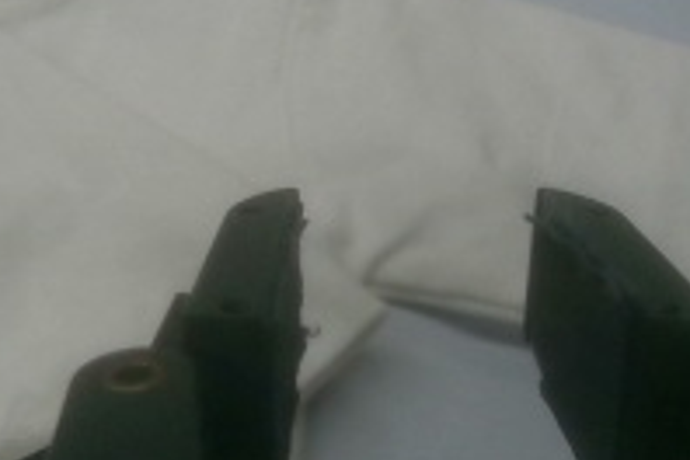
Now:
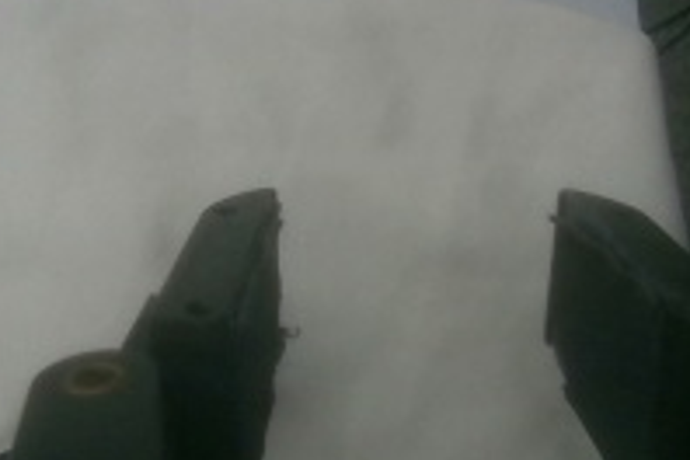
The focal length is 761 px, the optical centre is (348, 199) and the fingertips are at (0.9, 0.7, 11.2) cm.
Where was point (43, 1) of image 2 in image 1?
[384, 20]
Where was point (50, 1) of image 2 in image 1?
[388, 20]
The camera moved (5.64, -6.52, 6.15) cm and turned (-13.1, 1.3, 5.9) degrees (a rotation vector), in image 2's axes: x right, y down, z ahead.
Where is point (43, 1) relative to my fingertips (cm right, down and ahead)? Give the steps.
Same point in image 1: (384, 20)
Lens distortion: small
Corrected for the turn = (384, 20) rotated by (13.1, -1.3, -5.9) degrees = (339, -179)
Shift in x = 339 − 43 = 296 px
Pixels from centre = 339 − 348 = -9 px
Depth = (focal length × move right − pixels from centre × move ahead) ÷ shift = (761 × 5.64 − (-9) × 6.15) ÷ 296 = (4292.04 − (-55.35)) ÷ 296 = 4347.39 ÷ 296 = 14.7 cm
Right of the camera = (x − centre x) × depth ÷ focal length = (43 − 348) × 14.7 ÷ 761 = -5.9 cm
Down from the camera = (y − centre y) × depth ÷ focal length = (1 − 199) × 14.7 ÷ 761 = -3.8 cm
From the fingertips = (right, down, depth) − fingertips = (-5.9, -3.8, 14.7) − (0.9, 0.7, 11.2) = (-6.8, -4.5, 3.5) cm
Would closing now pinch that exact spot? no
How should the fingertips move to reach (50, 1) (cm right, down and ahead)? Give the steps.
Same point in image 1: (388, 20)
Lens distortion: small
Corrected for the turn = (388, 20) rotated by (13.1, -1.3, -5.9) degrees = (344, -180)
Shift in x = 344 − 50 = 294 px
Pixels from centre = 344 − 348 = -4 px
Depth = (focal length × move right − pixels from centre × move ahead) ÷ shift = (761 × 5.64 − (-4) × 6.15) ÷ 294 = (4292.04 − (-24.6)) ÷ 294 = 4316.64 ÷ 294 = 14.7 cm
Right of the camera = (x − centre x) × depth ÷ focal length = (50 − 348) × 14.7 ÷ 761 = -5.8 cm
Down from the camera = (y − centre y) × depth ÷ focal length = (1 − 199) × 14.7 ÷ 761 = -3.8 cm
From the fingertips = (right, down, depth) − fingertips = (-5.8, -3.8, 14.7) − (0.9, 0.7, 11.2) = (-6.7, -4.5, 3.5) cm
Would closing now pinch that exact spot? no
